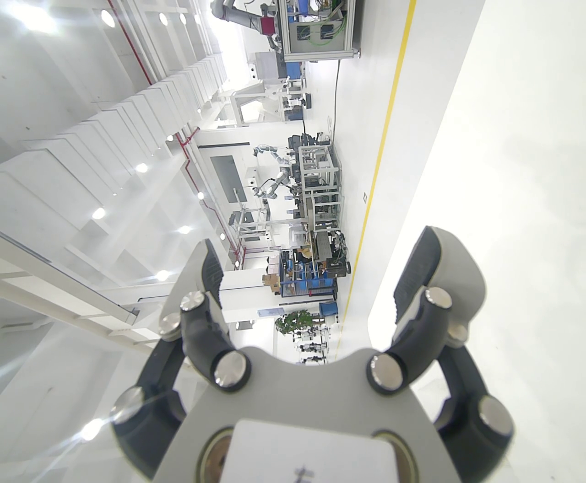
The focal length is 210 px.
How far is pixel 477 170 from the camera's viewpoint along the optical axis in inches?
10.21

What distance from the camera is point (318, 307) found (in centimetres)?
577.0

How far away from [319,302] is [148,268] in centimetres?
440.4

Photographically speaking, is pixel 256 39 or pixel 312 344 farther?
pixel 312 344

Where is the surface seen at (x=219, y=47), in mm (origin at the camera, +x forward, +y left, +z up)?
(5935, 2642, 5189)

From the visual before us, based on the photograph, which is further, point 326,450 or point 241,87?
point 241,87

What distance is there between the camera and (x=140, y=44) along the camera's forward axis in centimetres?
453.3

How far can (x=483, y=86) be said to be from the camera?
24.2 centimetres

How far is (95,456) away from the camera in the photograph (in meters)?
3.421

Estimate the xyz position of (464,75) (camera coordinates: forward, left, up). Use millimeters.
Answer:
(266, -201, 196)

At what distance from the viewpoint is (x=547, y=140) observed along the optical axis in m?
0.184

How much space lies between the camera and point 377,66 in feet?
6.634

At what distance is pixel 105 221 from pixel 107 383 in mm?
3252

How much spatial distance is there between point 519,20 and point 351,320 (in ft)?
15.391

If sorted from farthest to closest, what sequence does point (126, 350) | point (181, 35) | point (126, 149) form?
point (181, 35) > point (126, 350) > point (126, 149)

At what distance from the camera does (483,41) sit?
236 mm

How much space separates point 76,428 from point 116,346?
1.318 m

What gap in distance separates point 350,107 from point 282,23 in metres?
1.296

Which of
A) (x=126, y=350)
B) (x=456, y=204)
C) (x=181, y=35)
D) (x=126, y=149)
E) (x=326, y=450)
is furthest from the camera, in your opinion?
(x=181, y=35)

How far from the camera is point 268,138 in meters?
6.186

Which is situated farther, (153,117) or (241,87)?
(241,87)

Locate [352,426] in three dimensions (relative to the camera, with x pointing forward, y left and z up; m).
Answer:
(0.047, -0.010, -0.047)

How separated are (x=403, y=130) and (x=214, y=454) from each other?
6.504ft
